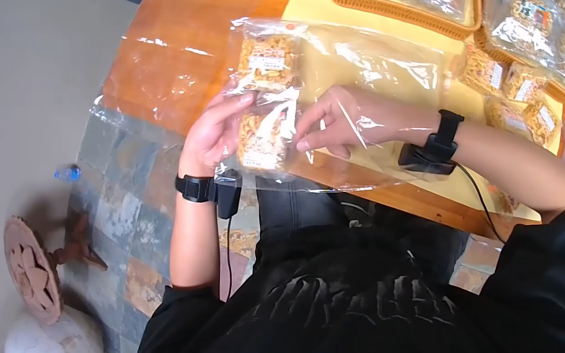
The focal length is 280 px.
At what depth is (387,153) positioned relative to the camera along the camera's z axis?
0.340 meters

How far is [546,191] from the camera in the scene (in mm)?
204

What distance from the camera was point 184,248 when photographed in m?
0.395

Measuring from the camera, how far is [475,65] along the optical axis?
322 millimetres

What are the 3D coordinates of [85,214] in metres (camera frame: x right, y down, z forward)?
(-1.093, 0.205, 1.229)

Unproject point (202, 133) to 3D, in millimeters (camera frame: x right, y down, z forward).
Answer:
(-103, -54, 342)

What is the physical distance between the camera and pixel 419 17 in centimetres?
32.4

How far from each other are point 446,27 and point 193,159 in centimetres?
41.9

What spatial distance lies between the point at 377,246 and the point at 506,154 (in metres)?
0.285

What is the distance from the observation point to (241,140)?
1.156 feet

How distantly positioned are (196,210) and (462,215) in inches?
15.74

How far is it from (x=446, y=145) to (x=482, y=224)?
0.665ft

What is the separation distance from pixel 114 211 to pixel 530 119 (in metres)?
1.622

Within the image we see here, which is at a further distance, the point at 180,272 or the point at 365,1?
the point at 180,272

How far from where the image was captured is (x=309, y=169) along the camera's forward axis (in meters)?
0.371

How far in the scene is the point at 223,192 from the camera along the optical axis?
1.259ft

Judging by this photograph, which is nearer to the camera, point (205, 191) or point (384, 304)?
point (384, 304)

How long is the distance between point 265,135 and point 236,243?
2.936 ft

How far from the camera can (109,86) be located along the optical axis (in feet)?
1.413

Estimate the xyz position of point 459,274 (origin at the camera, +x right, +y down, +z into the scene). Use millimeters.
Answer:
(782, 459, 1012)

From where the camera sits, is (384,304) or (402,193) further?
(402,193)
